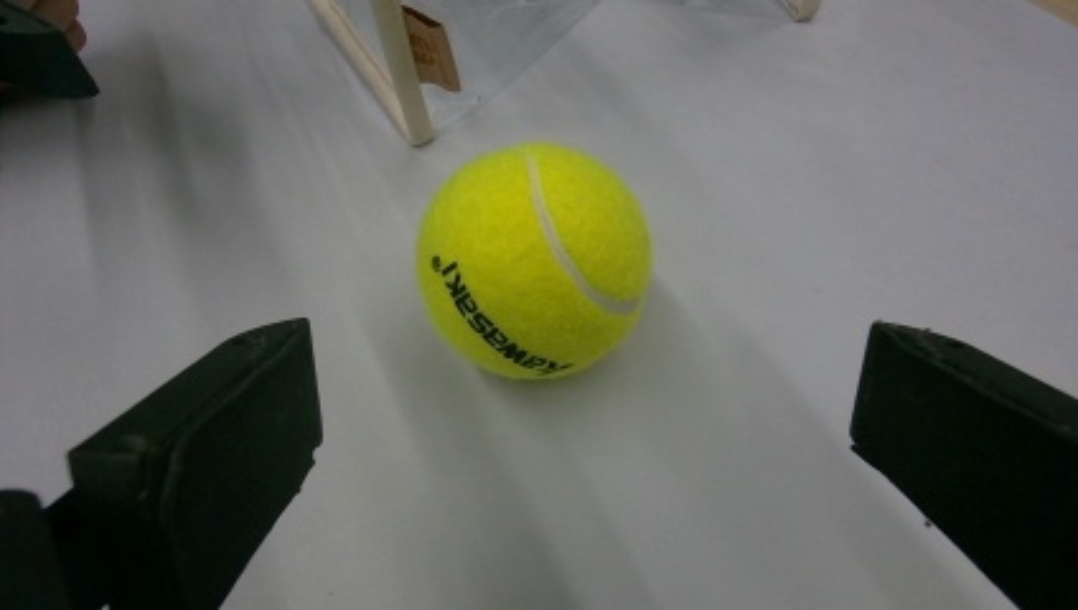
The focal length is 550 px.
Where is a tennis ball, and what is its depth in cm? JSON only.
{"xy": [532, 250], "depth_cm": 12.9}
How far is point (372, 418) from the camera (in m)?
0.17
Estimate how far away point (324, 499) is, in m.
0.16
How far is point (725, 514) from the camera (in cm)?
15.7
